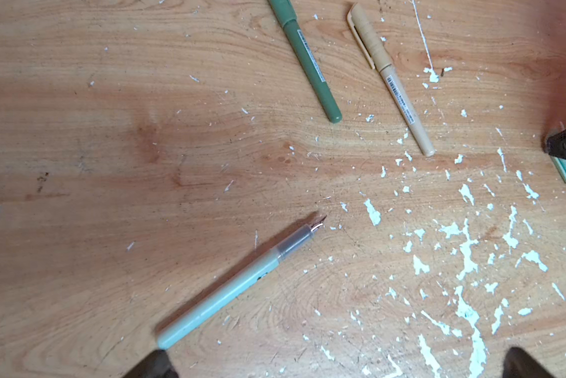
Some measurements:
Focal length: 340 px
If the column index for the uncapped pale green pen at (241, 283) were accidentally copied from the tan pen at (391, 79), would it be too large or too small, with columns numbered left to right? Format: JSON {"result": "too large"}
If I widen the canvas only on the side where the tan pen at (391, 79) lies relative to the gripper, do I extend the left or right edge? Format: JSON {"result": "right"}
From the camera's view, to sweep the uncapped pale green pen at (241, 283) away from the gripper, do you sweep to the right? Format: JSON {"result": "no"}
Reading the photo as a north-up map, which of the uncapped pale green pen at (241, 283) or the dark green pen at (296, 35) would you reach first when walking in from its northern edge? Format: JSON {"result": "the dark green pen"}
